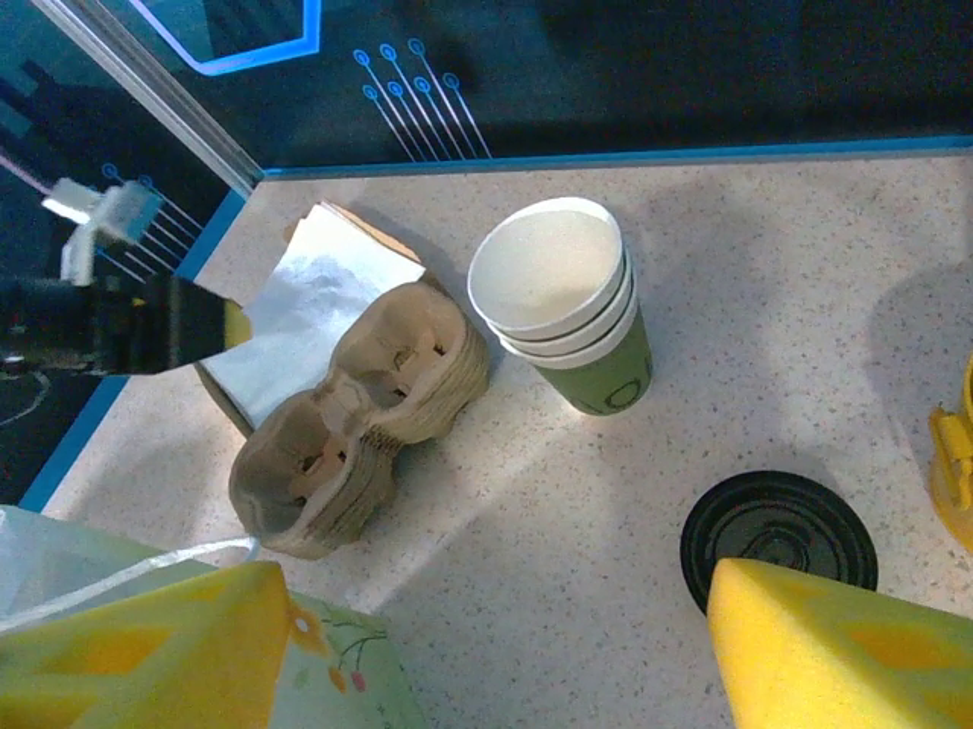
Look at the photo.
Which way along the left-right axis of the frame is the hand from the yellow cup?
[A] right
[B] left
[B]
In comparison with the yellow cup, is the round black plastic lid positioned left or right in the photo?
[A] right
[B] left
[B]
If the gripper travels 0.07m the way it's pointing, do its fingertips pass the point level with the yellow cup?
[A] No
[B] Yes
[A]
